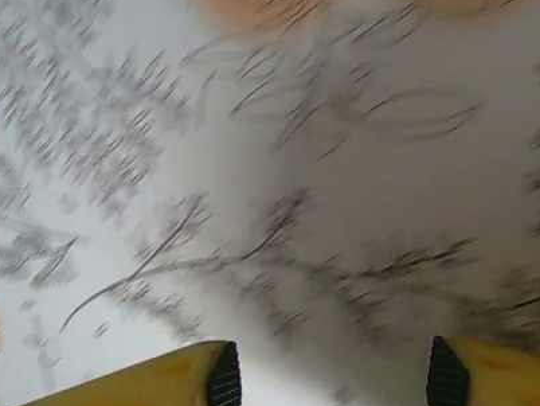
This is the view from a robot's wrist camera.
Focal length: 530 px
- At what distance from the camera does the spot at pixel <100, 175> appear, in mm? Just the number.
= 135
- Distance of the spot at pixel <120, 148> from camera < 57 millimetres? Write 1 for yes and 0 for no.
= 0
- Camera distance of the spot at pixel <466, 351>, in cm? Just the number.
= 8.1
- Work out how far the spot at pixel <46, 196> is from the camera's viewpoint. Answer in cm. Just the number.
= 14.8
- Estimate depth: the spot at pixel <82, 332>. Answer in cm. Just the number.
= 14.7
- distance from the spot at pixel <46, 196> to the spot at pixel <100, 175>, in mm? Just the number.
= 22
